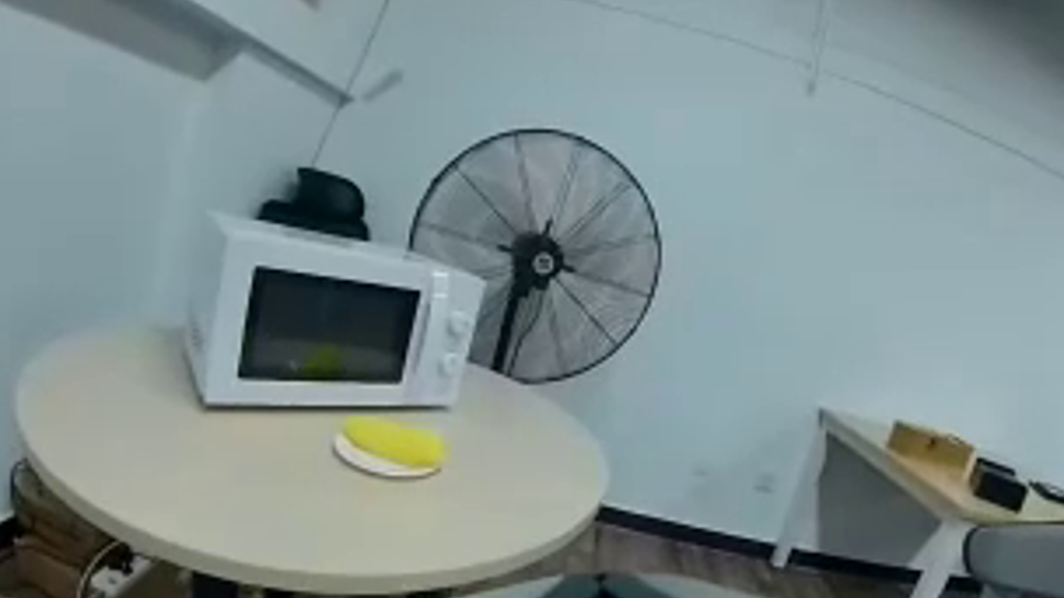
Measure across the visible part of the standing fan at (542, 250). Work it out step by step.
Real span ~ 80.0 cm
Edge pixels: (477, 140), (607, 360)
Span in the image = sqrt((607 - 477)**2 + (360 - 140)**2) = 256 px
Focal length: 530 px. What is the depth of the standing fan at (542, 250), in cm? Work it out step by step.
Distance = focal length * real span / span in the image = 530 * 80.0 / 256 = 165.6 cm
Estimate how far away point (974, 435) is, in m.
2.146
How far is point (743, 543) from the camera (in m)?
2.237
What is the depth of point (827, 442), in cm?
215.7
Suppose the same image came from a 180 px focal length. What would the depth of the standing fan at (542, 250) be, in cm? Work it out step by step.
Distance = focal length * real span / span in the image = 180 * 80.0 / 256 = 56.2 cm
